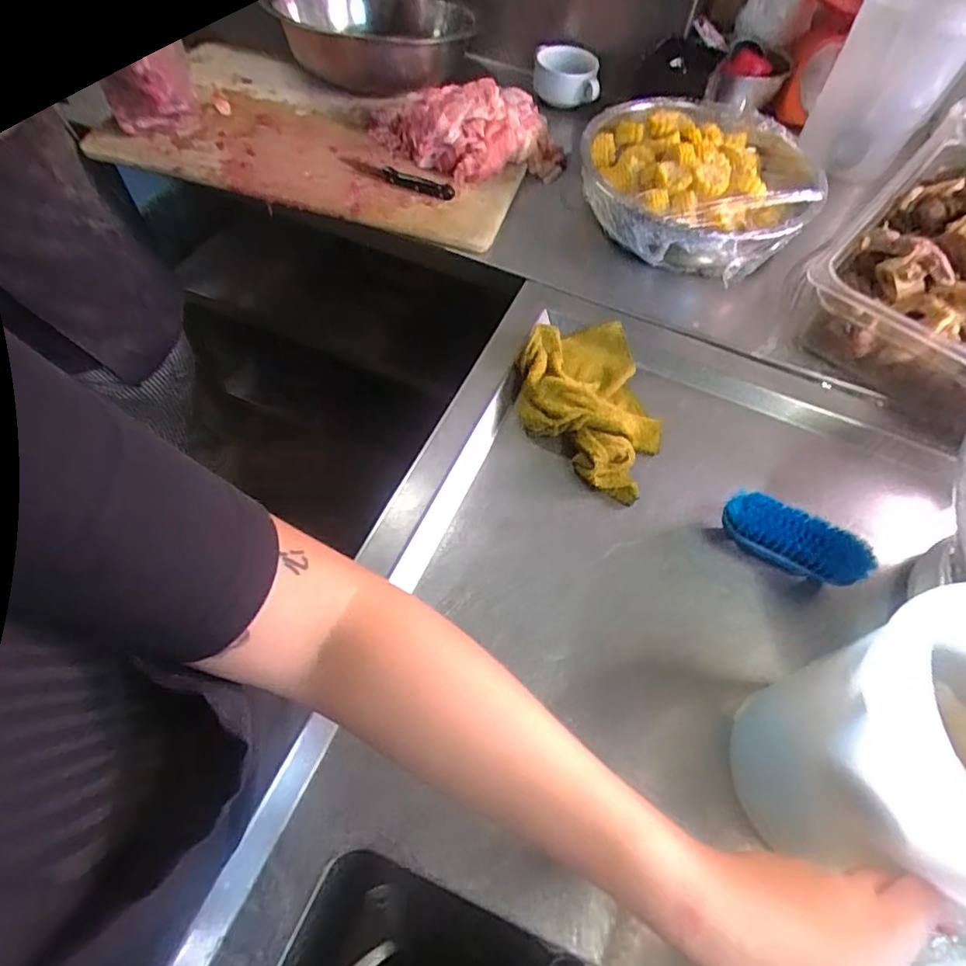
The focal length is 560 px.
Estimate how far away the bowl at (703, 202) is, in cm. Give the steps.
Edge pixels: (583, 192), (827, 192)
Physical span across the view ~ 33.3 cm
Span in pixels = 827 - 583 = 244 px
Distance from the camera = focal length * physical span / span in pixels = 560 * 33.3 / 244 = 76.4 cm
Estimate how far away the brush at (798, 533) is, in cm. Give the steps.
Edge pixels: (723, 508), (870, 575)
Physical span across the view ~ 15.1 cm
Span in pixels = sqrt((870 - 723)**2 + (575 - 508)**2) = 162 px
Distance from the camera = focal length * physical span / span in pixels = 560 * 15.1 / 162 = 52.2 cm
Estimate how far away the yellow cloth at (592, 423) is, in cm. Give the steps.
Edge pixels: (552, 325), (622, 504)
Physical span across the view ~ 20.7 cm
Span in pixels = sqrt((622 - 552)**2 + (504 - 325)**2) = 192 px
Distance from the camera = focal length * physical span / span in pixels = 560 * 20.7 / 192 = 60.4 cm
